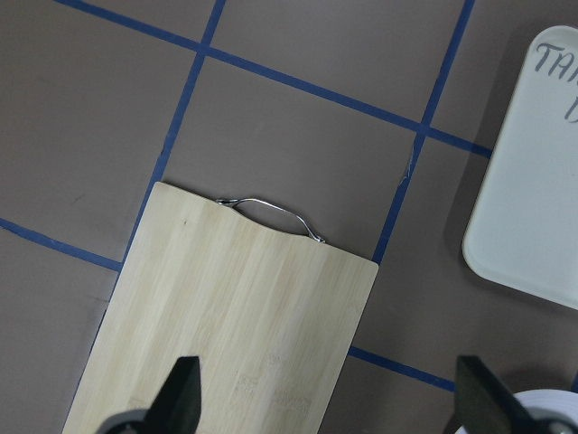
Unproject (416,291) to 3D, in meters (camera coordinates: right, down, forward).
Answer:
(0.129, 0.075, 0.433)

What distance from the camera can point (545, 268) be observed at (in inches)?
16.88

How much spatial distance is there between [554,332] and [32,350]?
54.3cm

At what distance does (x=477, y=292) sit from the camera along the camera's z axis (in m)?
0.432

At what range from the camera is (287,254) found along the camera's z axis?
426 millimetres

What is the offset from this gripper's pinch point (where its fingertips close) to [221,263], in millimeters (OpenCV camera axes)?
(-83, -12, 266)

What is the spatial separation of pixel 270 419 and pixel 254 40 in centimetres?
38.8

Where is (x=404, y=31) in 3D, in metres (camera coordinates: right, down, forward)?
(0.117, -0.194, 0.434)

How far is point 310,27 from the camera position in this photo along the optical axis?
434mm

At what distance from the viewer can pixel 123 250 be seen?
1.427 ft

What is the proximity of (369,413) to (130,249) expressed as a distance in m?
0.298

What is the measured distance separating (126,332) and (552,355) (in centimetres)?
43.7

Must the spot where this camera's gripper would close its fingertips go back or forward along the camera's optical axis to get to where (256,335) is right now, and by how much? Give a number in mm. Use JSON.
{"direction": "forward", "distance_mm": 264}

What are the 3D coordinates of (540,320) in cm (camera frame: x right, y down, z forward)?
(25.7, 10.5, 43.1)

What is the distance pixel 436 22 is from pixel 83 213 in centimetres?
41.7

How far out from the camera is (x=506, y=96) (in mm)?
433

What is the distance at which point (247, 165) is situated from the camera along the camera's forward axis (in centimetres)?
43.4

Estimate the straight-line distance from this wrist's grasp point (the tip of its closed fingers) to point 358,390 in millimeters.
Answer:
303

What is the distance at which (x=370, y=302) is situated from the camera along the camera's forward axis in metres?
0.434

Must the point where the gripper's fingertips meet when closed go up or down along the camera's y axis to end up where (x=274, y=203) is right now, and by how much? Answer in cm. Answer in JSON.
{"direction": "up", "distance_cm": 7.3}

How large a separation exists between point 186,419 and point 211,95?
1.193ft

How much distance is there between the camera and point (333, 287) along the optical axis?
425 millimetres
